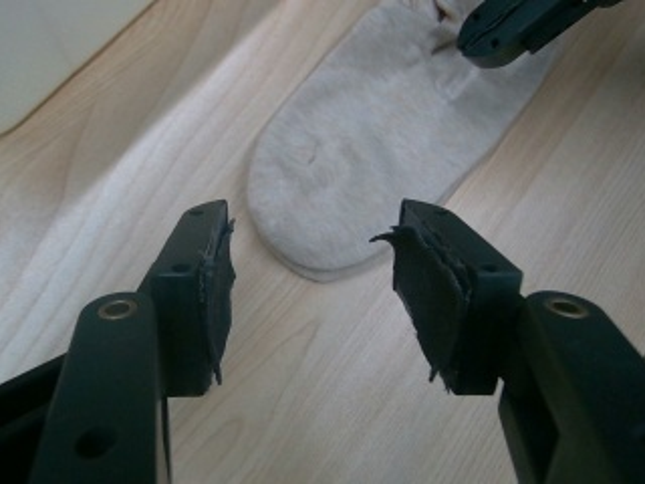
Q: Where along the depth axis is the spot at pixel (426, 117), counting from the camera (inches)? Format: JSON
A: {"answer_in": 8.3}
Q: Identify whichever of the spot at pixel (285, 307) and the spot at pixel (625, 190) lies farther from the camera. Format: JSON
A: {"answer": "spot at pixel (625, 190)"}
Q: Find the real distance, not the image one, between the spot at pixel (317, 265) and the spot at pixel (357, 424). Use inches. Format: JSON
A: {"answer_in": 2.6}
